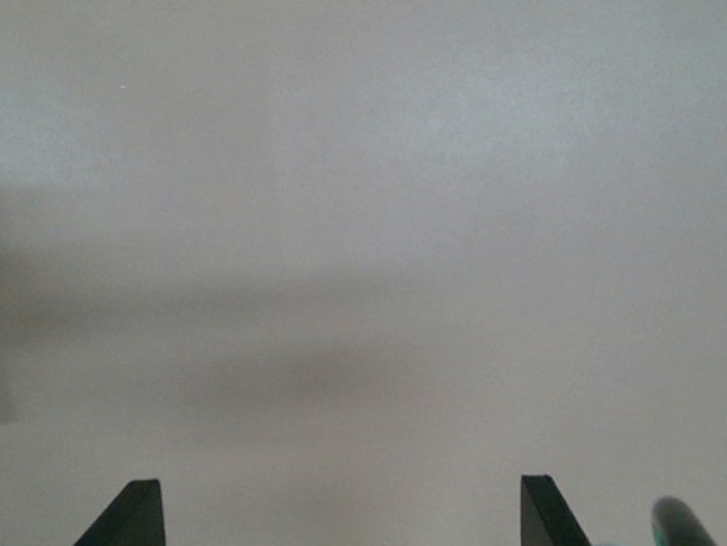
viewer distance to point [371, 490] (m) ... 0.678
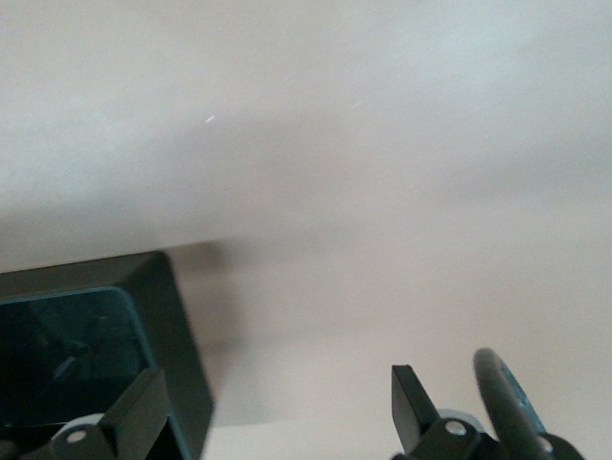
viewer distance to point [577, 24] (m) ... 0.324
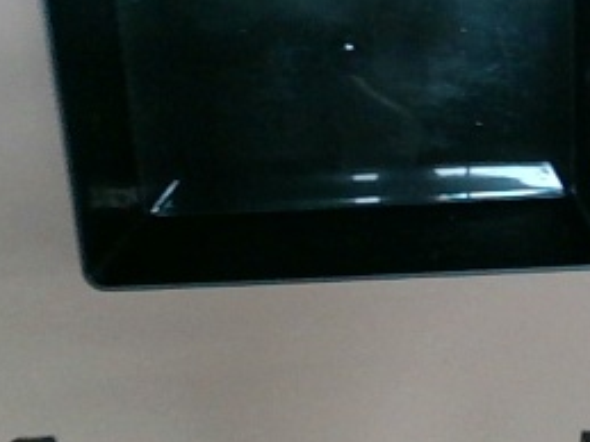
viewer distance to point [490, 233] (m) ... 0.560
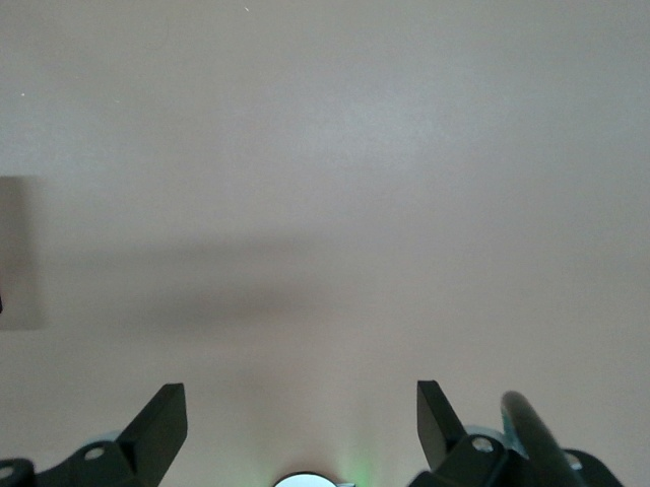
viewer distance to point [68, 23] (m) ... 0.570
